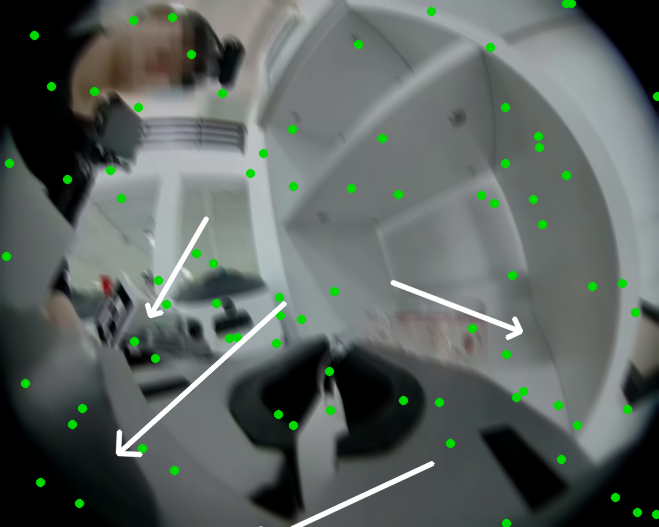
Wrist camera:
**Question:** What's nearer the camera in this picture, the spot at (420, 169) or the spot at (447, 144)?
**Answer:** The spot at (447, 144)

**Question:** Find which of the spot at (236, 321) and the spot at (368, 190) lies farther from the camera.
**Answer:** The spot at (236, 321)

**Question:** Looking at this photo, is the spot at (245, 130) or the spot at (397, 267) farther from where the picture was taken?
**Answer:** The spot at (245, 130)

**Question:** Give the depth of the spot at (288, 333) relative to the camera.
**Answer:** 88.2 cm

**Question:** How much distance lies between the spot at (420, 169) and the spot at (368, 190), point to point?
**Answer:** 6.6 cm

